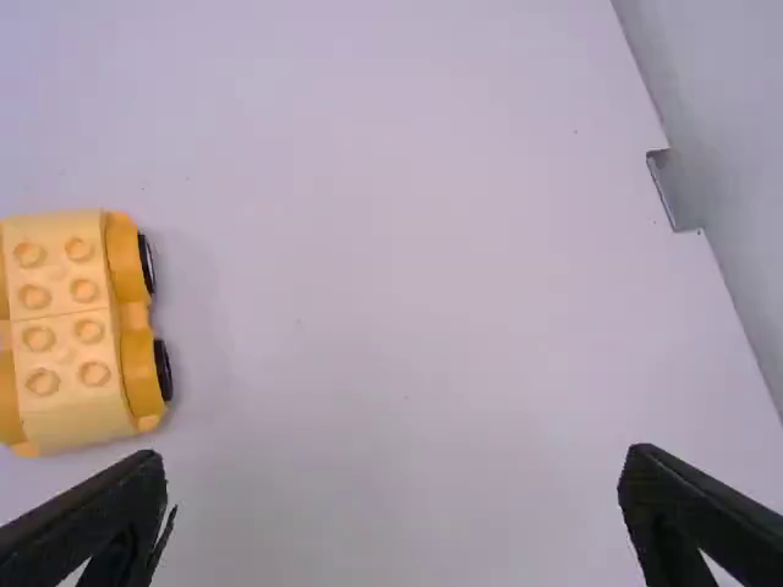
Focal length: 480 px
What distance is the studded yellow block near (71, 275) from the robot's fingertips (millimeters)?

152 mm

